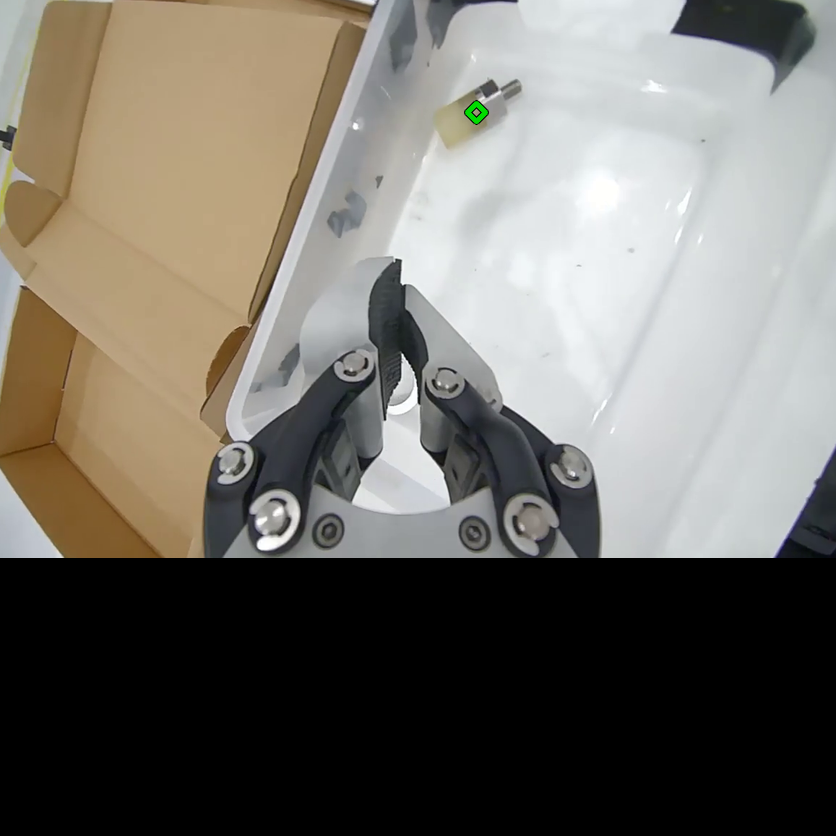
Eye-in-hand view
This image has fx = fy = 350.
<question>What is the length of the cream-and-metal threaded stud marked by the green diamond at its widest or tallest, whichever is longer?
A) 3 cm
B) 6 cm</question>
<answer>B)</answer>
